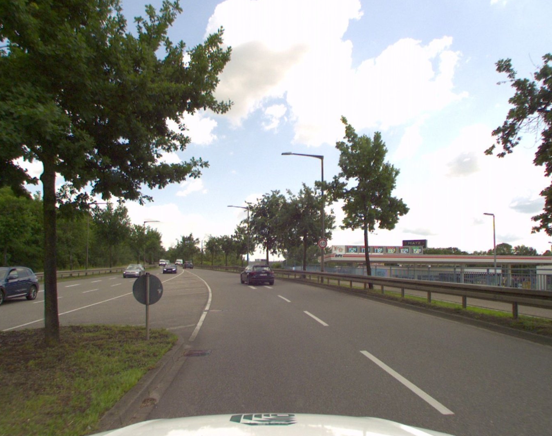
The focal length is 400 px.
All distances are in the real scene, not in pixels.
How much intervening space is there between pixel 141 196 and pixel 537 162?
25.4ft

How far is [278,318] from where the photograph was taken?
11355 mm

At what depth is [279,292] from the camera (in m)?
20.7

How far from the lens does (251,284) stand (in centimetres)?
2592

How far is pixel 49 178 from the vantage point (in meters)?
6.99

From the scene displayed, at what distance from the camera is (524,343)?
7.08 meters

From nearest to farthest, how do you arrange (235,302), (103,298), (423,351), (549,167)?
(423,351), (549,167), (235,302), (103,298)

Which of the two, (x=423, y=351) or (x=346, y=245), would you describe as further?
(x=346, y=245)

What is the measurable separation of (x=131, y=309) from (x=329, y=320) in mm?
7611

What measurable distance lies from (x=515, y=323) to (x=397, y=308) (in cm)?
501

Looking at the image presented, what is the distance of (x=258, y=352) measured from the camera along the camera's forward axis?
23.2ft

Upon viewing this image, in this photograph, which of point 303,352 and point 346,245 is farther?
point 346,245

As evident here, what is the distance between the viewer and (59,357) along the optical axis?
6.04 m

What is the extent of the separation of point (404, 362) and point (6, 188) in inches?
314

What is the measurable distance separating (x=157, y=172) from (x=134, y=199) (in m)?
1.08

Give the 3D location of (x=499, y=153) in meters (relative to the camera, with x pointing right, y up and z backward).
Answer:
(4.64, 1.28, -8.71)

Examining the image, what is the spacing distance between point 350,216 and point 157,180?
523 inches

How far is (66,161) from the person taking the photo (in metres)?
5.59

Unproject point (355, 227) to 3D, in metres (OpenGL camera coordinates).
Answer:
(4.17, -0.56, -21.26)

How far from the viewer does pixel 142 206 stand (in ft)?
24.9

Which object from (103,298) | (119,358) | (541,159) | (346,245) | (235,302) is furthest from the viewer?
(346,245)

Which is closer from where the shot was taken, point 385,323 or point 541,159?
point 541,159

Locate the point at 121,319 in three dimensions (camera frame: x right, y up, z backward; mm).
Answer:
(-4715, -3051, -11591)
